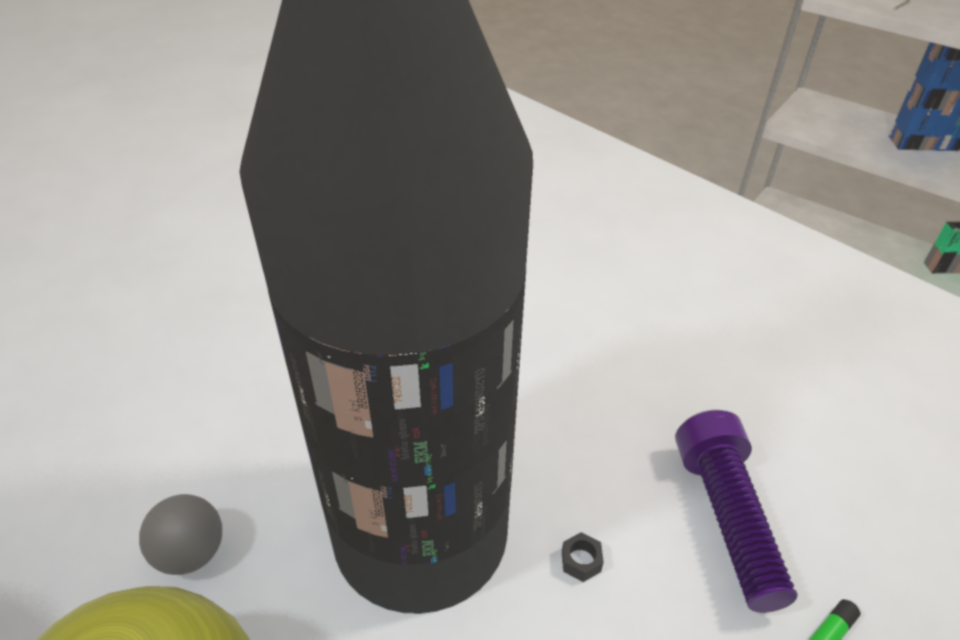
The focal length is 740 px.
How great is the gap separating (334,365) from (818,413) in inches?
10.75

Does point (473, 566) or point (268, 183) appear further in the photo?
point (473, 566)

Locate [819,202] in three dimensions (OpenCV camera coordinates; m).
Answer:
(0.789, -0.273, 1.731)

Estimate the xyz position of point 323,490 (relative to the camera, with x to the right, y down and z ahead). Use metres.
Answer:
(-0.055, 0.060, 0.261)

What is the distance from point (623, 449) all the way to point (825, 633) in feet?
0.37

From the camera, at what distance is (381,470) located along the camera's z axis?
0.23 m

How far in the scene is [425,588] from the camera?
28.2 cm

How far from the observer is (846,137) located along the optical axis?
3.742 feet

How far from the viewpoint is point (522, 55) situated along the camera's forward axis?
2.28 metres

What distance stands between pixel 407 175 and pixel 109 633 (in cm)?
16.4

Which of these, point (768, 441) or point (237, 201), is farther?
point (237, 201)

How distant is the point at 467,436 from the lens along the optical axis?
0.743 feet

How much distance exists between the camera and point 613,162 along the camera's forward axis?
0.54 meters

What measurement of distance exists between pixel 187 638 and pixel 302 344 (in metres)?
0.10

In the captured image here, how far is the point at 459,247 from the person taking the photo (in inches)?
6.87

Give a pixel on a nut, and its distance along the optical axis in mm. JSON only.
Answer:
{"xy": [585, 546], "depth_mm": 314}

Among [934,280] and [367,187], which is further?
[934,280]

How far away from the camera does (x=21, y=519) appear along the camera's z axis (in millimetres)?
325
